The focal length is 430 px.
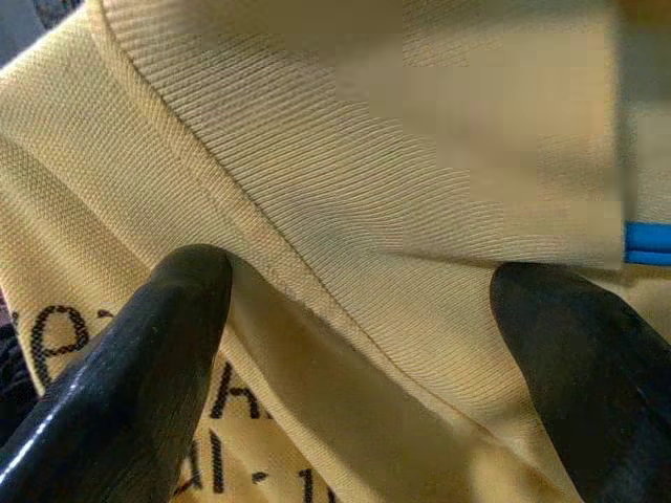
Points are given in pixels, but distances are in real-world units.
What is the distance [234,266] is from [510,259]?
6.1 cm

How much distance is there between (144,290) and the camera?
7.5 centimetres

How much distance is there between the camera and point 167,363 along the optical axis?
63mm

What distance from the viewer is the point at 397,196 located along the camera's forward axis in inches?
3.30

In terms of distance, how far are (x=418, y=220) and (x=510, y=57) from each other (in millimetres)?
36

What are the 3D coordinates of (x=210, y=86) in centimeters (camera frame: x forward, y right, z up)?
(7.4, -2.3, 2.9)

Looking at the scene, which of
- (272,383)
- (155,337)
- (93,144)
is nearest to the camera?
(155,337)

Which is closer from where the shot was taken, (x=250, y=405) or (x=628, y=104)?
(x=628, y=104)

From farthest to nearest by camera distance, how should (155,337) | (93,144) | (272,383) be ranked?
(272,383) → (93,144) → (155,337)

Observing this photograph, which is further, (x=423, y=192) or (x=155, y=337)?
(x=423, y=192)

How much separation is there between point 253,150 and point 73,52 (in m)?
0.035

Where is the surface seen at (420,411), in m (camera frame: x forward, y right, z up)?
(0.113, 0.022, -0.044)

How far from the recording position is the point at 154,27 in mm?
70

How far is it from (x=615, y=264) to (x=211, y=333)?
84mm

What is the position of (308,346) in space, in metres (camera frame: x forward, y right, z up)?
(0.107, -0.007, -0.024)

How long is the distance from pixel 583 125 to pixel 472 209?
0.028m

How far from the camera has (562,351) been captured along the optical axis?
74mm

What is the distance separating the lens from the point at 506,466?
11.2 centimetres

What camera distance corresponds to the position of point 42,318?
97mm

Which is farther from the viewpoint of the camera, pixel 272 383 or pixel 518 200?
pixel 272 383

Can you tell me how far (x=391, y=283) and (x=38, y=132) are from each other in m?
0.080

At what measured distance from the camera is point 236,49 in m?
0.072

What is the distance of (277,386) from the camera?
0.353ft
